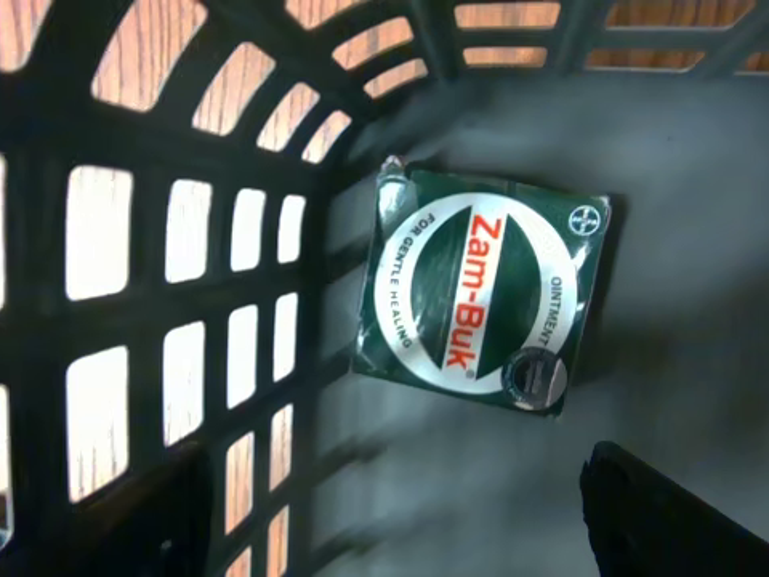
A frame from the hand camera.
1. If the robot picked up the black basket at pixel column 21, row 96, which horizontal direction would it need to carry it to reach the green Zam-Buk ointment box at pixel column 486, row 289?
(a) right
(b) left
a
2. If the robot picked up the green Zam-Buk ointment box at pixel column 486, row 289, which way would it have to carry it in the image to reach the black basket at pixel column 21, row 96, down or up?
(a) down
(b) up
b
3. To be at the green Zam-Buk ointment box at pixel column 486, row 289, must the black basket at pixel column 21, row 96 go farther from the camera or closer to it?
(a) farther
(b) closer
a
